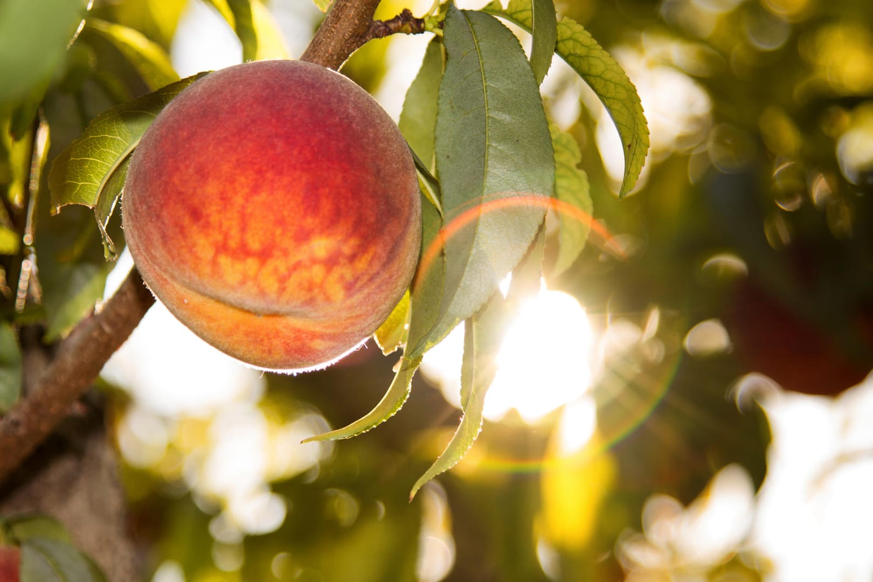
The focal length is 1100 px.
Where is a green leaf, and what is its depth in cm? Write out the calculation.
Position in the image: (486, 163)
Edges: (470, 315), (494, 19)
Size in the image = √((494 − 470)² + (315 − 19)²) = 297 px
True size ≈ 6.8 cm
Distance = focal length × true size ÷ size in the image = 1100 × 6.8 ÷ 297 = 25.2 cm
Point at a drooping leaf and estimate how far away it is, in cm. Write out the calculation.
Position in the image: (415, 331)
Edges: (363, 432), (438, 214)
Size in the image = √((438 − 363)² + (432 − 214)²) = 231 px
True size ≈ 5.5 cm
Distance = focal length × true size ÷ size in the image = 1100 × 5.5 ÷ 231 = 26.2 cm
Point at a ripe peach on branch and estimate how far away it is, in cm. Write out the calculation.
Position in the image: (274, 212)
Edges: (211, 73), (339, 356)
Size in the image = √((339 − 211)² + (356 − 73)²) = 311 px
True size ≈ 7.0 cm
Distance = focal length × true size ÷ size in the image = 1100 × 7.0 ÷ 311 = 24.8 cm
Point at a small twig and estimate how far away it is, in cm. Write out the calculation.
Position in the image: (396, 25)
Edges: (367, 32), (423, 20)
Size in the image = √((423 − 367)² + (32 − 20)²) = 57 px
True size ≈ 1.5 cm
Distance = focal length × true size ÷ size in the image = 1100 × 1.5 ÷ 57 = 28.9 cm
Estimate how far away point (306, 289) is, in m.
0.250
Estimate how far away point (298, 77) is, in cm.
25.5
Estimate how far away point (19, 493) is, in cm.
41.4
